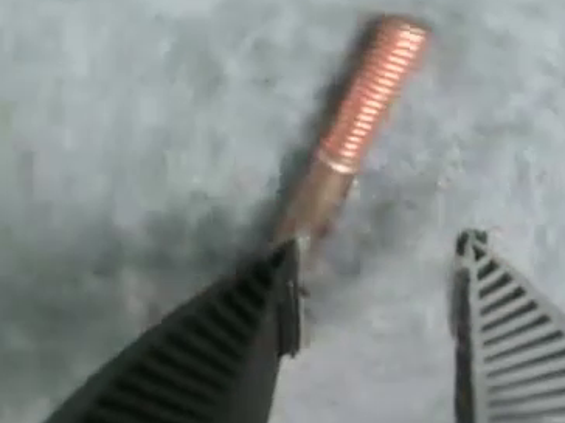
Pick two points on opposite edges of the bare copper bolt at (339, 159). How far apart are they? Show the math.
Physical size ≈ 4.8 cm
Edges: (302, 235), (409, 20)
Size in the image = √((409 − 302)² + (235 − 20)²) = 240 px
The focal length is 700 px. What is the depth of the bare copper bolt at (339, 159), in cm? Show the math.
Distance = focal length × physical size / size in the image = 700 × 4.8 / 240 = 14.0 cm
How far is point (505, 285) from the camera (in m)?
0.109
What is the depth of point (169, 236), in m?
0.148
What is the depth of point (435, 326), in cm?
15.2
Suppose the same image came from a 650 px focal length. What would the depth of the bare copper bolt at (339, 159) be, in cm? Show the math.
Distance = focal length × physical size / size in the image = 650 × 4.8 / 240 = 13.0 cm
